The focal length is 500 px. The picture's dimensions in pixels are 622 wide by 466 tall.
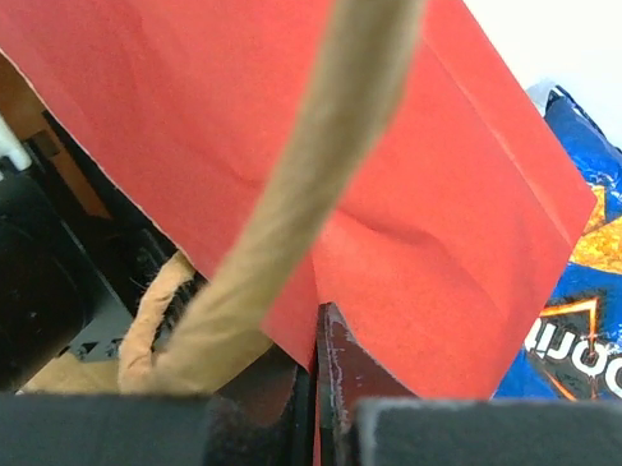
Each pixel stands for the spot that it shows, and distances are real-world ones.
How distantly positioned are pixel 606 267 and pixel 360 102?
0.984 ft

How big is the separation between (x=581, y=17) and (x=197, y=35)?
34.5 cm

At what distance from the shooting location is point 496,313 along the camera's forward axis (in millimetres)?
199

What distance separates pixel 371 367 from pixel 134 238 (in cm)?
12.3

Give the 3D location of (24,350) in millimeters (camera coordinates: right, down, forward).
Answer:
(-90, 37, 157)

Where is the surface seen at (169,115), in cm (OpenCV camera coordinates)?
(-4.1, -3.4, 14.8)

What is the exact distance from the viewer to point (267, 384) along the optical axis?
0.085m

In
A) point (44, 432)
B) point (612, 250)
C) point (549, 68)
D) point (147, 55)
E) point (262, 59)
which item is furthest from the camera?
point (549, 68)

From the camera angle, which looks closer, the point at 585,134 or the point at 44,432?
the point at 44,432

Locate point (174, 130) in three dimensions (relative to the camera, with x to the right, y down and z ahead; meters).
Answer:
(-0.040, -0.030, 0.147)

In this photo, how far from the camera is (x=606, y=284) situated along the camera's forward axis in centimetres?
37.2

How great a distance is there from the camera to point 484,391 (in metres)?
0.184

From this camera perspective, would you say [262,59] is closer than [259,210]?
No

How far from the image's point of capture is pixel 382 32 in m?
0.183

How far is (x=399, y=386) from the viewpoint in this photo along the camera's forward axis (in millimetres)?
85

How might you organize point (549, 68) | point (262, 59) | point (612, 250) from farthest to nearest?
point (549, 68) → point (612, 250) → point (262, 59)

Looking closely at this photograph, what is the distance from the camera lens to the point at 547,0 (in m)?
0.382

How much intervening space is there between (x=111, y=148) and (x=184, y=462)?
0.386 ft

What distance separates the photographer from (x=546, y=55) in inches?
16.64

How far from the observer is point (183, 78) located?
0.505ft

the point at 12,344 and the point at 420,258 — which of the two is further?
the point at 420,258

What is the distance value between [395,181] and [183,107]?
82 mm

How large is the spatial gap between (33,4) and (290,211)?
3.41 inches
